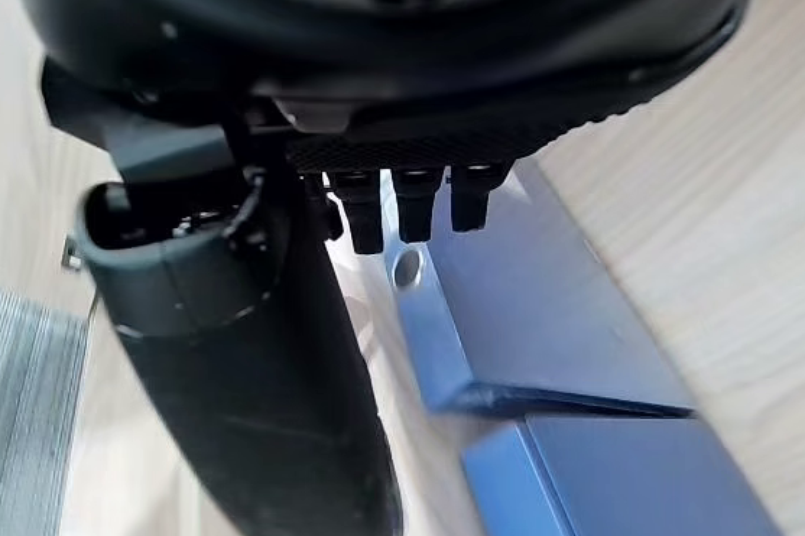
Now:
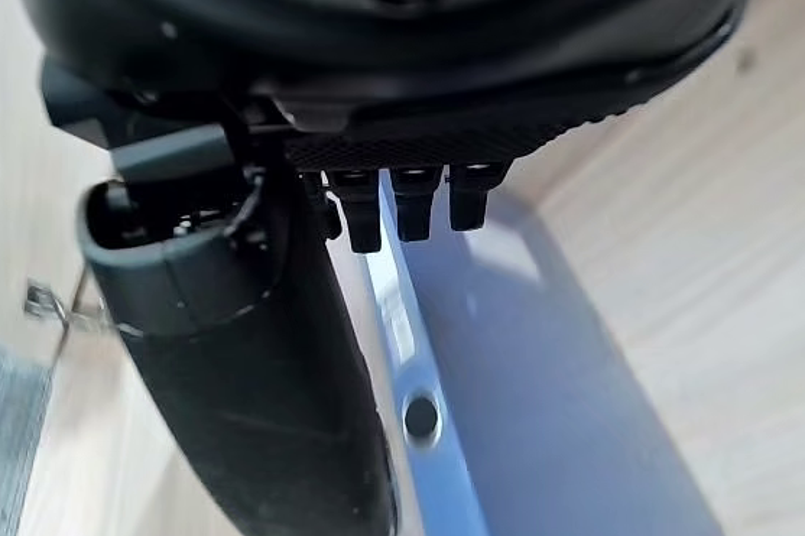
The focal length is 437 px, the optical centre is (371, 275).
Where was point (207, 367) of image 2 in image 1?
on the gripper
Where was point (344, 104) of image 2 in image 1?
on the gripper
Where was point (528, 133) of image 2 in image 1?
on the gripper
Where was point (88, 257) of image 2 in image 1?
on the gripper
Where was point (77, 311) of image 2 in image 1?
hidden
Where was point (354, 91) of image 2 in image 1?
on the gripper
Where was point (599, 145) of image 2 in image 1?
hidden
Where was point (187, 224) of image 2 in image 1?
on the gripper
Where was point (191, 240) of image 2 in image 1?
on the gripper
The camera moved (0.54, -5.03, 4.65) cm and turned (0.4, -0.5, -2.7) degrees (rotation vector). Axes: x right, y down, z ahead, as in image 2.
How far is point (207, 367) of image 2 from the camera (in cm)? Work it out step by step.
Same point in image 1: it moves with the camera, so can't triangulate
Depth ≈ 6.3 cm
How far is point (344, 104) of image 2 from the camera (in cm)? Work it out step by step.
Same point in image 1: it moves with the camera, so can't triangulate
Depth ≈ 6.1 cm
